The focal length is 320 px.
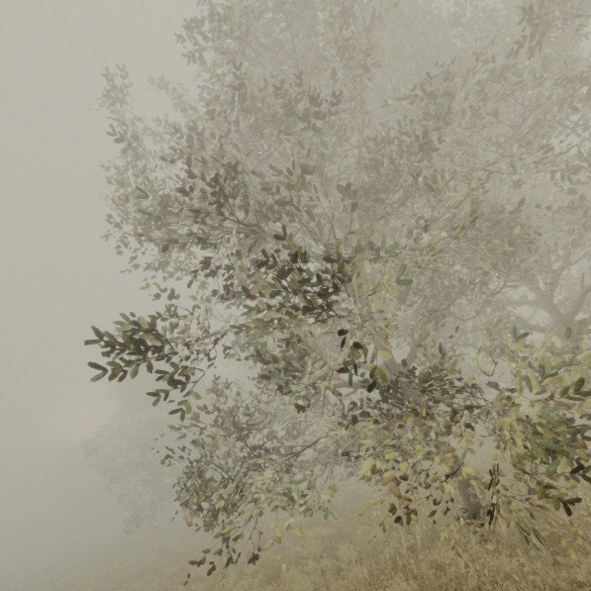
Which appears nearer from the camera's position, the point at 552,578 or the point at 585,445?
the point at 585,445

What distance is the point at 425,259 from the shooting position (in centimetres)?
819

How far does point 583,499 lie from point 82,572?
29807 mm

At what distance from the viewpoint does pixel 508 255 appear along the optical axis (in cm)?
788

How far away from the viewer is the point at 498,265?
7934 mm

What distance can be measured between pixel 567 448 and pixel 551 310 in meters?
8.66

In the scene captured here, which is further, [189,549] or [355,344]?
[189,549]

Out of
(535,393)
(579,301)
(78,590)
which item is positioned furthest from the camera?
(78,590)

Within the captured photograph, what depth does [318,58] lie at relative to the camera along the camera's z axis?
797cm

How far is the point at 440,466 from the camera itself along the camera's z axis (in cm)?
1382

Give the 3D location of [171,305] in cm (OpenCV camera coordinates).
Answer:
(-209, 17, 532)

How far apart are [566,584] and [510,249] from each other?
642cm

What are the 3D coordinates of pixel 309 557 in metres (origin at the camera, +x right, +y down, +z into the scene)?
(0.43, 8.46, 9.99)

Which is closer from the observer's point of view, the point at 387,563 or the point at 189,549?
the point at 387,563

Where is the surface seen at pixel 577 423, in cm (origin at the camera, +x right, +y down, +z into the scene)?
(1167, 531, 1310)

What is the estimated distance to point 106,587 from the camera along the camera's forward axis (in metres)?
14.9

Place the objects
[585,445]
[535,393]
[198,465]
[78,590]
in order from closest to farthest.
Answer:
[535,393] → [585,445] → [198,465] → [78,590]

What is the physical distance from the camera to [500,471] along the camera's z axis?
15.7 feet

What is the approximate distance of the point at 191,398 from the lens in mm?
33541

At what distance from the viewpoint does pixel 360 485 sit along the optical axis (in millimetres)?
16443

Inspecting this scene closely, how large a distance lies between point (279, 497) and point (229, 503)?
1.69 metres
